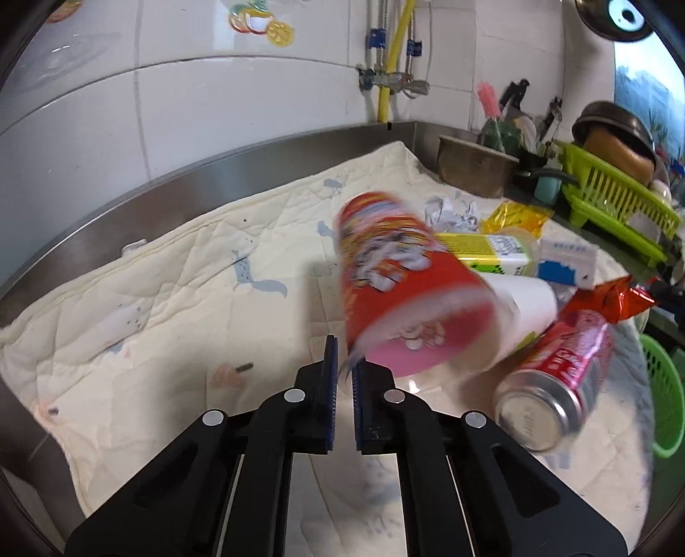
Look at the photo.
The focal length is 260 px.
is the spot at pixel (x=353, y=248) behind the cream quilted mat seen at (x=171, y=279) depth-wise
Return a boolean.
False
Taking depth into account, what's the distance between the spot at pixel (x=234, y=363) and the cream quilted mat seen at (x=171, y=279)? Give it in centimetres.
8.7 centimetres.
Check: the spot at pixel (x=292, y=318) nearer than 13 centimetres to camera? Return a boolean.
False
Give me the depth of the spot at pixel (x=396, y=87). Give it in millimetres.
355 millimetres.
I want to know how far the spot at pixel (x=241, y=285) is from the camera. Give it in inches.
9.3 inches.
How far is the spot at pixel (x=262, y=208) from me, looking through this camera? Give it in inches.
10.4 inches.
